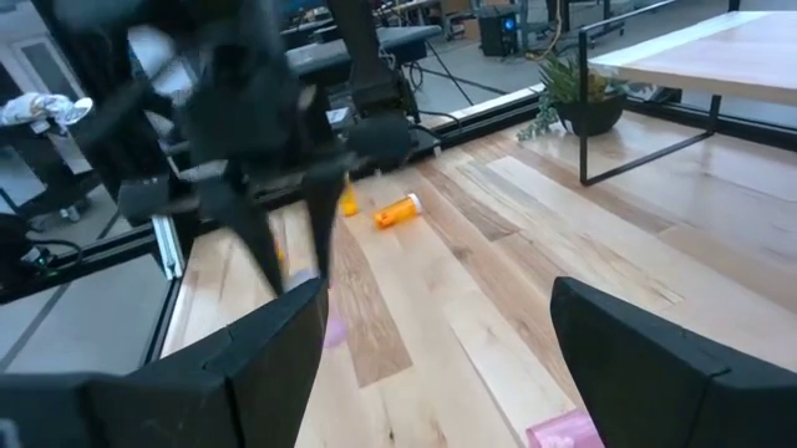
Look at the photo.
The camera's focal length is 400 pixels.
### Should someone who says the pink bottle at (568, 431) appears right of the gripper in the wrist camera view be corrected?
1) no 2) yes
1

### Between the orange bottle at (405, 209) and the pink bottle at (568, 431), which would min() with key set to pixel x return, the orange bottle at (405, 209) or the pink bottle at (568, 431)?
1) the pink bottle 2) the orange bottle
2

